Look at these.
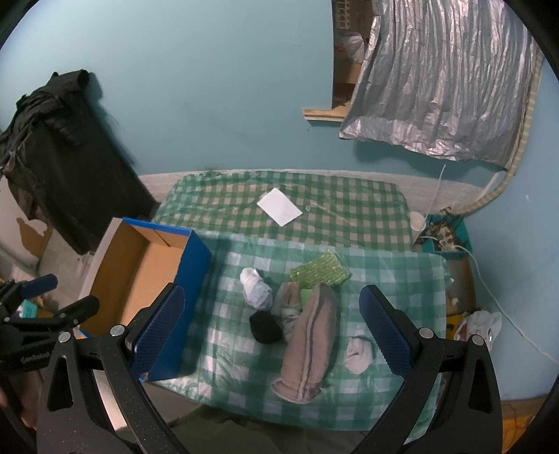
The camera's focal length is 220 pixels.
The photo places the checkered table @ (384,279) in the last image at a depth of 15.9 in.
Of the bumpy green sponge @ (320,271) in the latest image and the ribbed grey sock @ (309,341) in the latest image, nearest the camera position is the ribbed grey sock.
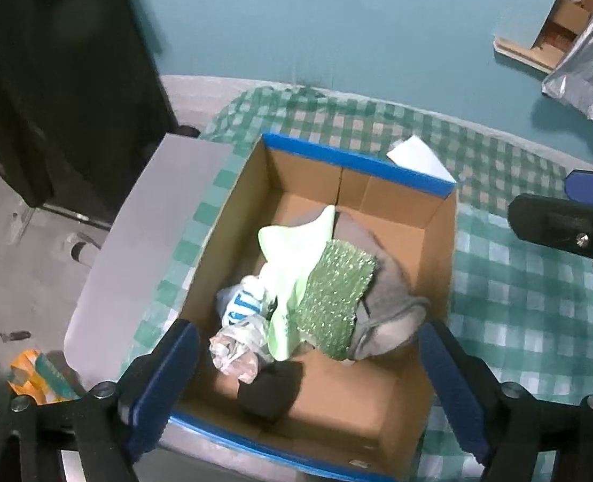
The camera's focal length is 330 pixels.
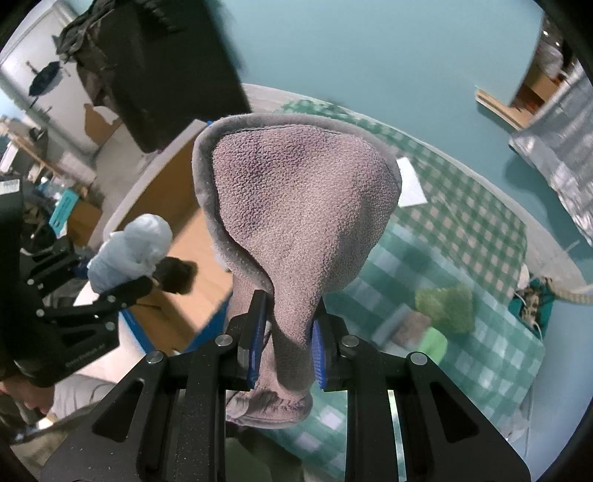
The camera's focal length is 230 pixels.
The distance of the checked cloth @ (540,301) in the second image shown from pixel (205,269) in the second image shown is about 17.6 in.
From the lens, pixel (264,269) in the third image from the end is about 17.9 in away.
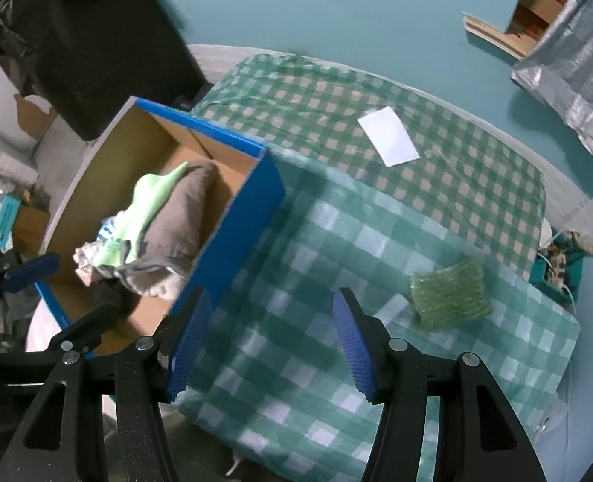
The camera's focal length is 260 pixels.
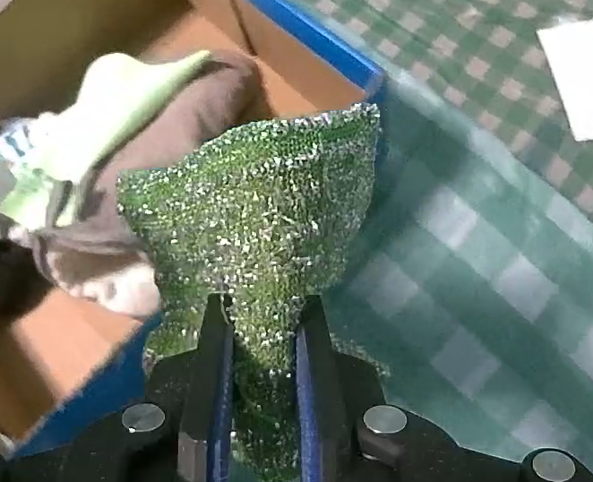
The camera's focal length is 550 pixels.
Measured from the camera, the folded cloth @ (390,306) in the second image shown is 10.6 in away.
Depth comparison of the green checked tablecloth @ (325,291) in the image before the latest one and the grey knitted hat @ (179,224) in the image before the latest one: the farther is the green checked tablecloth.
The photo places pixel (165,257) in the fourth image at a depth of 8.6 in.
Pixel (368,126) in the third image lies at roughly 29.8 in from the camera.
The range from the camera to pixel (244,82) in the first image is 25.0 in.
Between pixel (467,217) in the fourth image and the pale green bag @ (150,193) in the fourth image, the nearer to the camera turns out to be the pale green bag @ (150,193) in the fourth image.
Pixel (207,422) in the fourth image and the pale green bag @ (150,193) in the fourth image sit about 12.4 in from each other.
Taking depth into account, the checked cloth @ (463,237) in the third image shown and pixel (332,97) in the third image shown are 28.2 in apart.
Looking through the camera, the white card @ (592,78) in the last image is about 26.2 in away.
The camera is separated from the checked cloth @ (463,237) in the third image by 23.9 in.
